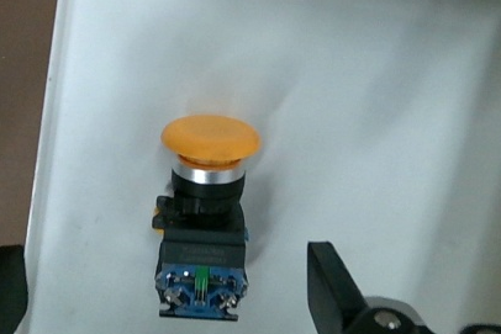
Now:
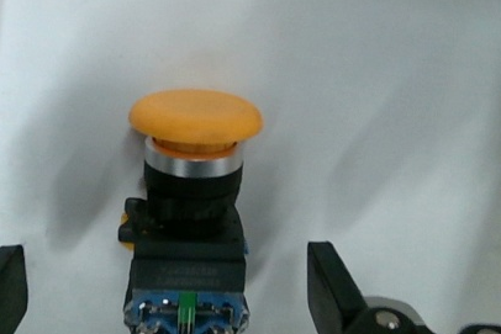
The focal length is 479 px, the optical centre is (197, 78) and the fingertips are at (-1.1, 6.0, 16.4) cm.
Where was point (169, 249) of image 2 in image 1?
[189, 235]
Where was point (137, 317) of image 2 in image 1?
[165, 284]
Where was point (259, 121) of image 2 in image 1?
[257, 143]
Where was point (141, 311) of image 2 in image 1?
[167, 279]
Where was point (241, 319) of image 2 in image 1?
[241, 289]
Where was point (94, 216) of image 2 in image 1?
[133, 207]
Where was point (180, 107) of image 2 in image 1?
[198, 132]
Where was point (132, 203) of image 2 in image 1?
[162, 200]
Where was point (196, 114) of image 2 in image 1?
[211, 134]
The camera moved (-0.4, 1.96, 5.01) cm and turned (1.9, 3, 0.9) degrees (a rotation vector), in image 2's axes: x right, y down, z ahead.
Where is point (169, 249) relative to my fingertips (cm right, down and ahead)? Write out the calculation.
Same point in image 1: (189, 235)
Lens distortion: small
With the camera's turn undone = (189, 235) rotated by (-1.9, -3, -0.9) degrees = (166, 253)
Disparity in y = 253 − 249 = 4 px, too small to triangulate
Depth by eye ≈ 14.5 cm
Right of the camera = (x − centre x) × depth ÷ focal length = (169 − 197) × 14.5 ÷ 479 = -0.8 cm
Down from the camera = (y − centre y) × depth ÷ focal length = (249 − 78) × 14.5 ÷ 479 = 5.2 cm
Offset = (right, down, depth) − fingertips = (-0.8, 5.2, 14.5) − (-1.1, 6.0, 16.4) = (0.3, -0.8, -1.9) cm
Between the fingers? yes
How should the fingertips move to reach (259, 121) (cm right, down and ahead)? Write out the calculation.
Same point in image 1: (257, 143)
Lens distortion: small
With the camera's turn undone = (257, 143) rotated by (-1.9, -3, -0.9) degrees = (233, 158)
Disparity in y = 158 − 121 = 37 px
Pixels from centre = 158 − 78 = 80 px
Depth = (focal length × move down − pixels from centre × move ahead) ÷ disparity = (479 × 1.96 − 80 × 5.01) ÷ 37 = (938.84 − 400.8) ÷ 37 = 538.04 ÷ 37 = 14.5 cm
Right of the camera = (x − centre x) × depth ÷ focal length = (259 − 197) × 14.5 ÷ 479 = 1.9 cm
Down from the camera = (y − centre y) × depth ÷ focal length = (121 − 78) × 14.5 ÷ 479 = 1.3 cm
Offset = (right, down, depth) − fingertips = (1.9, 1.3, 14.5) − (-1.1, 6.0, 16.4) = (3.0, -4.7, -1.9) cm
Between the fingers? no
